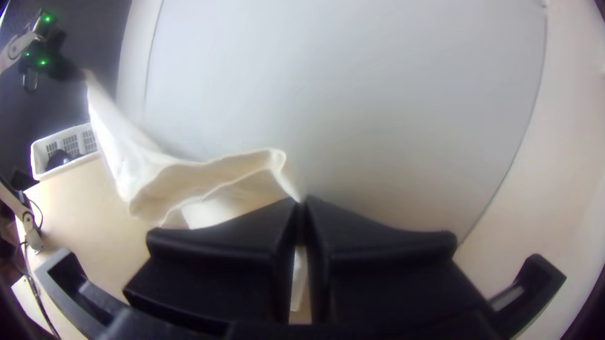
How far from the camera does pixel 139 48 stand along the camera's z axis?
3.142 ft

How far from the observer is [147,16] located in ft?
2.877
